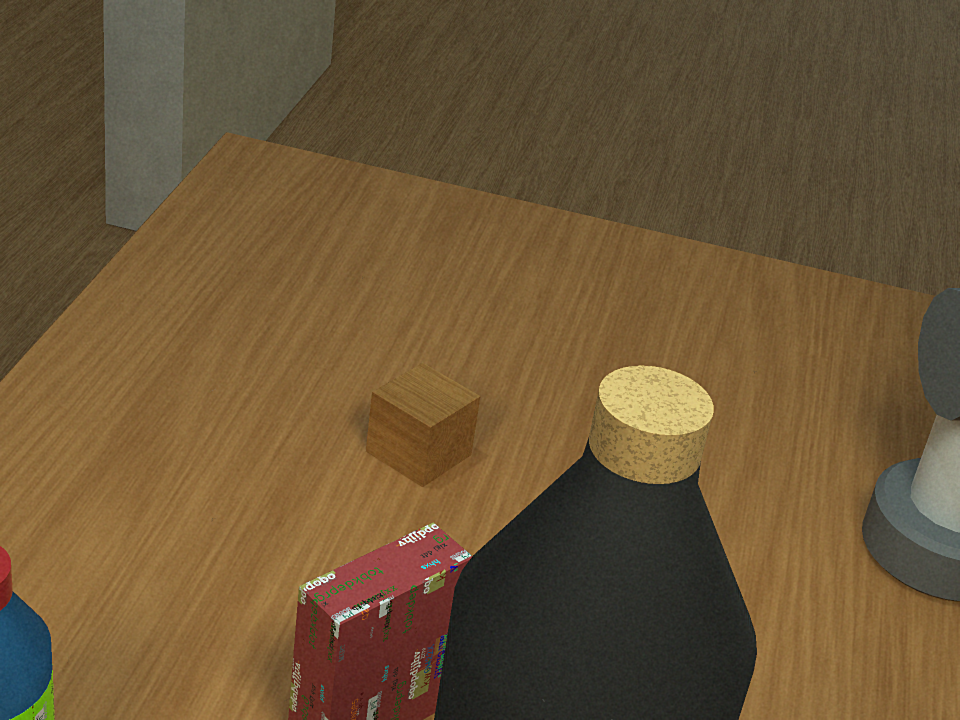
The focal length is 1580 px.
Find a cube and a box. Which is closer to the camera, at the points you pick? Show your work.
Cube: pixel (422, 424), depth ≈ 83.6 cm
Box: pixel (376, 632), depth ≈ 65.5 cm
Comparison: 65.5 < 83.6
Answer: box
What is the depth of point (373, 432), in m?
0.864
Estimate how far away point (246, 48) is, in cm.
271.5
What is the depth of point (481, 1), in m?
3.657
